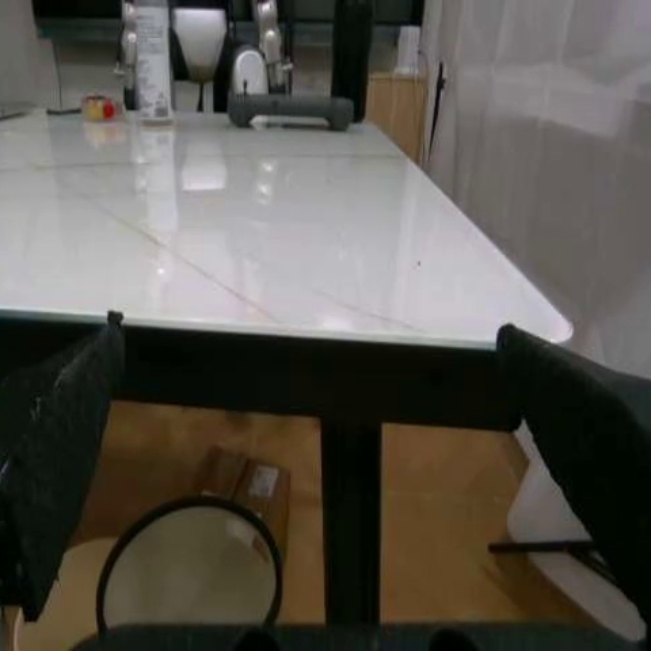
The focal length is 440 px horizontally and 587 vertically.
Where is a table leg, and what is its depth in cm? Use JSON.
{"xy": [351, 446], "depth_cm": 30.7}
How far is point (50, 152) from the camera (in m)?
0.545
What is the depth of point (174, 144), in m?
0.604
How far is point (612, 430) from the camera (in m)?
0.085
